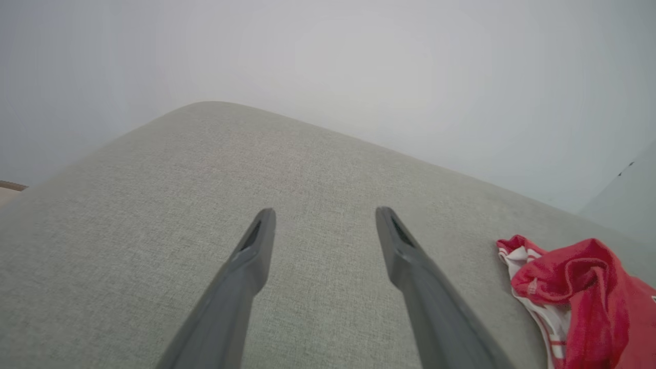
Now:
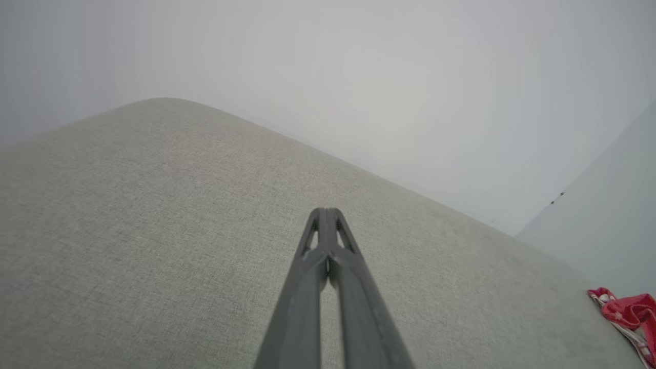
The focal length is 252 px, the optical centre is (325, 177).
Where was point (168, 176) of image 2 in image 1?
[219, 179]
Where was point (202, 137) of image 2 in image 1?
[244, 137]
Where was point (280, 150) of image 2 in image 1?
[320, 143]
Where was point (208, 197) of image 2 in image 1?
[258, 197]
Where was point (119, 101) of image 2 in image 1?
[161, 109]
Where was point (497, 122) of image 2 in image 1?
[552, 89]
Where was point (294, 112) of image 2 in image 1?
[327, 102]
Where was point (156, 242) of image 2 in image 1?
[216, 245]
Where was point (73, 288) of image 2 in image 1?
[146, 295]
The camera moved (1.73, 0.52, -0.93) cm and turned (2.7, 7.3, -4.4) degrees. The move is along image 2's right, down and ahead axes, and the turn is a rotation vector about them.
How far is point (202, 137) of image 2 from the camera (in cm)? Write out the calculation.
Same point in image 1: (244, 137)
Lens distortion: small
Without the rotation = (244, 137) rotated by (-2.7, -7.3, 4.4) degrees = (211, 140)
Shift in x = 211 - 202 = 9 px, too small to triangulate
Depth ~ 35.4 cm
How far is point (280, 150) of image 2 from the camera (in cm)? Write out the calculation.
Same point in image 1: (320, 143)
Lens distortion: small
Without the rotation = (320, 143) rotated by (-2.7, -7.3, 4.4) degrees = (290, 153)
Shift in x = 290 - 280 = 10 px
Pixels from centre = 290 - 325 = -35 px
Depth = (focal length * move right - pixels from centre * move ahead) / shift = (252 * 1.73 - (-35) * (-0.93)) / 10 = (435.96 - 32.55) / 10 = 403.41 / 10 = 40.3 cm
